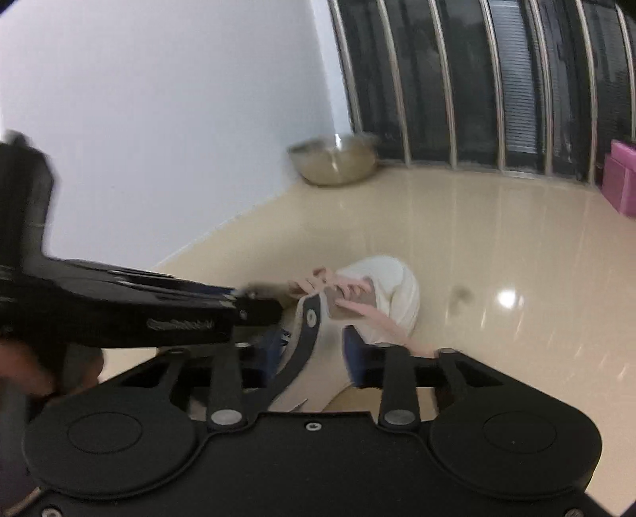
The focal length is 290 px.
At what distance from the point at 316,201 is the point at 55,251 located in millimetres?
480

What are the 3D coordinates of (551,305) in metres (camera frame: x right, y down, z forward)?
(0.238, 0.035, 0.222)

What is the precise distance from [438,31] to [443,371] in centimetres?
75.9

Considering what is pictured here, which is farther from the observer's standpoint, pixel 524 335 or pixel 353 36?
pixel 353 36

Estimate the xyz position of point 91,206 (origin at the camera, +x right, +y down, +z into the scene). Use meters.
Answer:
(-0.337, -0.097, 0.358)

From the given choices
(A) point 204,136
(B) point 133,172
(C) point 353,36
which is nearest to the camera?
(B) point 133,172

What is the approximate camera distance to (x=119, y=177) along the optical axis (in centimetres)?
38.8

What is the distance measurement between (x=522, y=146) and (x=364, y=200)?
1.469 feet

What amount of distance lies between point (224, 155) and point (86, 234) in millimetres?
313

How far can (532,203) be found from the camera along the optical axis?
1.399 feet

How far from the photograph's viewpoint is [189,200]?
1.689 feet

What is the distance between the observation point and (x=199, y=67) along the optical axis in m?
0.443

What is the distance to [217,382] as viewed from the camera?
68 mm

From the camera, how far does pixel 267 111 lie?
2.010 ft

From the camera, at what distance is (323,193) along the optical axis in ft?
2.046

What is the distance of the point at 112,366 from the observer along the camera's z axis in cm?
26.4

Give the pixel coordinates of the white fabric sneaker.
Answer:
(381, 294)
